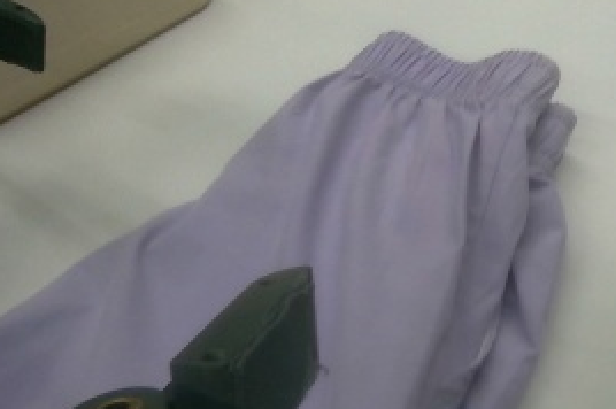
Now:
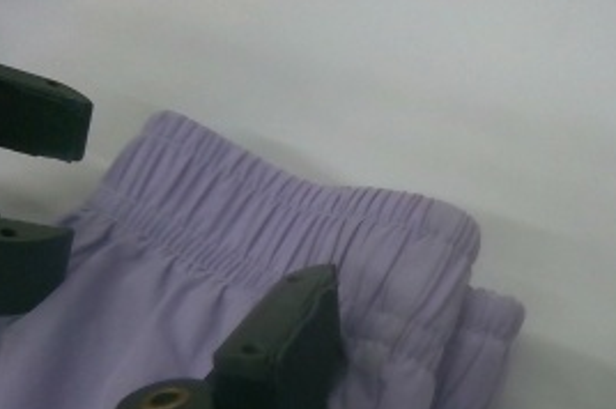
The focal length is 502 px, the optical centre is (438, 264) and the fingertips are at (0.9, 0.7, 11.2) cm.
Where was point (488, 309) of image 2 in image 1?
[559, 110]
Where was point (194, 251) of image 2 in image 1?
[406, 84]
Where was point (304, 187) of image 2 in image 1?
[463, 65]
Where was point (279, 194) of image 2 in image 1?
[450, 66]
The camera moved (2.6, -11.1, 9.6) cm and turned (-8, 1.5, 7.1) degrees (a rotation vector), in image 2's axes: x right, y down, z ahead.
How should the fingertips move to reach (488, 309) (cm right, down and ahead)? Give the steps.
In image 1: (559, 110)
Lens distortion: small
Without the rotation = (559, 110) rotated by (8, -1.5, -7.1) degrees = (526, 17)
Shift in y = 17 − 309 = -292 px
Pixels from centre = 17 − 264 = -247 px
Depth = (focal length × move down − pixels from centre × move ahead) / shift = (502 × (-11.1) − (-247) × 9.6) / (-292) = (-5572.2 − (-2371.2)) / (-292) = -3201 / (-292) = 11.0 cm
Right of the camera = (x − centre x) × depth / focal length = (488 − 438) × 11.0 / 502 = 1.1 cm
Down from the camera = (y − centre y) × depth / focal length = (309 − 264) × 11.0 / 502 = 1.0 cm
Offset = (right, down, depth) − fingertips = (1.1, 1.0, 11.0) − (0.9, 0.7, 11.2) = (0.2, 0.3, -0.2) cm
If I closed now, would that point be between the fingertips? yes
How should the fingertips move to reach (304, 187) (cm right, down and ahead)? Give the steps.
In image 1: (463, 65)
Lens distortion: small
Without the rotation = (463, 65) rotated by (8, -1.5, -7.1) degrees = (420, -22)
Shift in y = -22 − 187 = -209 px
Pixels from centre = -22 − 264 = -286 px
Depth = (focal length × move down − pixels from centre × move ahead) / shift = (502 × (-11.1) − (-286) × 9.6) / (-209) = (-5572.2 − (-2745.6)) / (-209) = -2826.6 / (-209) = 13.5 cm
Right of the camera = (x − centre x) × depth / focal length = (304 − 438) × 13.5 / 502 = -3.6 cm
Down from the camera = (y − centre y) × depth / focal length = (187 − 264) × 13.5 / 502 = -2.1 cm
Offset = (right, down, depth) − fingertips = (-3.6, -2.1, 13.5) − (0.9, 0.7, 11.2) = (-4.5, -2.8, 2.3) cm
If I closed now, would that point be between the fingertips? no
